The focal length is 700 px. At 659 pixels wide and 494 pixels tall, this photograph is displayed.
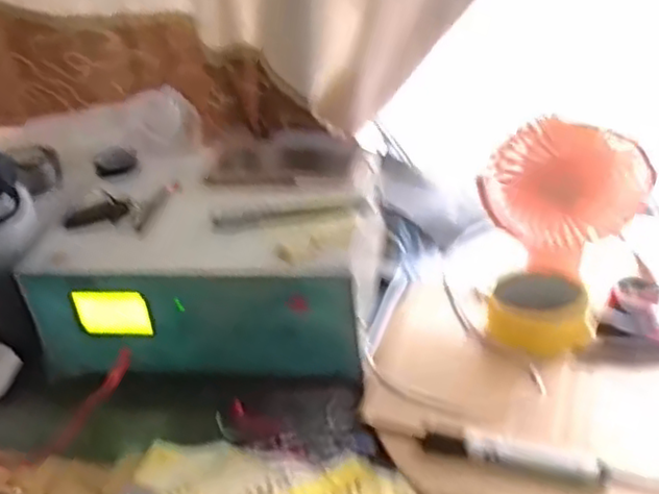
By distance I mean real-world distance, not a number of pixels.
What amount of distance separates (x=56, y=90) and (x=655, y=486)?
111.8 cm

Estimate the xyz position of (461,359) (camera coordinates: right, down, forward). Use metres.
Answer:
(0.116, 0.099, 0.626)

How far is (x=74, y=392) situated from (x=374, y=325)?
0.992ft

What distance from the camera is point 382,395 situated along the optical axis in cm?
59.1

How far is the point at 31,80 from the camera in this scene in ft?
4.020

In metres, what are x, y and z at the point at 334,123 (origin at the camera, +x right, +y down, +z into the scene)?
(0.006, -0.172, 0.977)

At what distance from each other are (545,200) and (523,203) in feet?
0.065

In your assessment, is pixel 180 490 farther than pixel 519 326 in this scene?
No

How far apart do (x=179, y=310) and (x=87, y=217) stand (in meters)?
0.144

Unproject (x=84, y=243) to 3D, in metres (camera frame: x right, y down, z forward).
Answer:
(-0.236, -0.004, 0.664)

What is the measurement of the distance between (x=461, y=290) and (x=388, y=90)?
1.268 ft

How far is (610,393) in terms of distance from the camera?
0.580m

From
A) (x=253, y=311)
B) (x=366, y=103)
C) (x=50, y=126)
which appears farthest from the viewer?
(x=366, y=103)

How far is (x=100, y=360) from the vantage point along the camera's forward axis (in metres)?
0.678

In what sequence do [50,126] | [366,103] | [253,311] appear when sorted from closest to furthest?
[253,311]
[50,126]
[366,103]

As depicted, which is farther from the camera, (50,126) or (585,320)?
(50,126)

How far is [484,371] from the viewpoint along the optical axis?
0.612 m

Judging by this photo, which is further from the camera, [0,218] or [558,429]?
[0,218]

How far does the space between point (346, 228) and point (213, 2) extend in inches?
20.86

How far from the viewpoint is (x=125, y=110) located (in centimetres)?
87.0

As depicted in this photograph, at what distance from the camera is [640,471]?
1.668ft

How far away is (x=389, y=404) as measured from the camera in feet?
1.902

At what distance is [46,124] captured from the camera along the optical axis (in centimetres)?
84.1
